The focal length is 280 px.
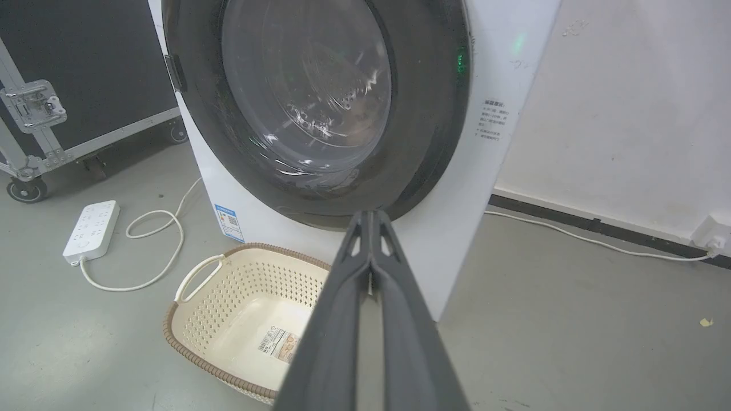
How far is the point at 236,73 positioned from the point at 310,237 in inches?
13.62

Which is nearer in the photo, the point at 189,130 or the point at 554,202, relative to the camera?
the point at 189,130

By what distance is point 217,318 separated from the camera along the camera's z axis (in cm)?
57.4

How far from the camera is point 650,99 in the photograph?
65.6cm

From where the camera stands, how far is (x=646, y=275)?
755 mm

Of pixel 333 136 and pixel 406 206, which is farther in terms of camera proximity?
pixel 333 136

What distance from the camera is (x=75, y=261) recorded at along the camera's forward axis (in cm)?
71.8

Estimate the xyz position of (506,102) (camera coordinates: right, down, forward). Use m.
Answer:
(0.165, -0.117, 0.319)

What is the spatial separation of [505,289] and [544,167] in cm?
40.9

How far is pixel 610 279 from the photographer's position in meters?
0.746

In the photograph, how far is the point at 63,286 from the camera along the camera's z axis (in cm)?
66.4

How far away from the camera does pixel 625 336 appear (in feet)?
2.016

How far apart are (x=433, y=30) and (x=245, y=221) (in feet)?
1.958

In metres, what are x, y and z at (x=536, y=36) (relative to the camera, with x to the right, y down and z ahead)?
(0.176, -0.170, 0.275)

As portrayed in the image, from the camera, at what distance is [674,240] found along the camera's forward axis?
0.795m

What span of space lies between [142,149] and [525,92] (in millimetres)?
1527

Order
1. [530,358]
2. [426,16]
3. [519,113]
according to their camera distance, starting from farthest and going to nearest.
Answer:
[530,358] → [519,113] → [426,16]

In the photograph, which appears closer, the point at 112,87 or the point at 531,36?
the point at 531,36

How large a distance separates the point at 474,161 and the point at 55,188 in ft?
4.767

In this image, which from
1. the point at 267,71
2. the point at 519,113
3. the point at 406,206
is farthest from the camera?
the point at 267,71

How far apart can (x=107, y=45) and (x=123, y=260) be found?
0.714 metres

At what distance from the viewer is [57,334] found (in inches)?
22.32

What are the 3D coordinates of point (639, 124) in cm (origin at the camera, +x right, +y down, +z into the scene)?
(72.2, -20.6, 69.3)
